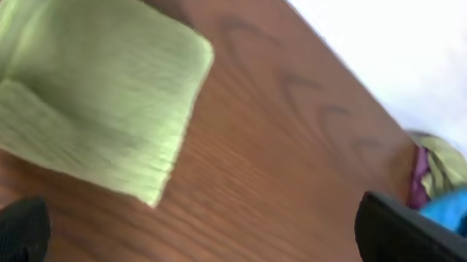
(1) left or right of the jaws: the green cloth located at (80, 91)
Solution: Left.
(2) How far forward must the end effector still travel before its fingertips draw even with the green cloth located at (80, 91) in meters?
Solution: Around 0.113 m.
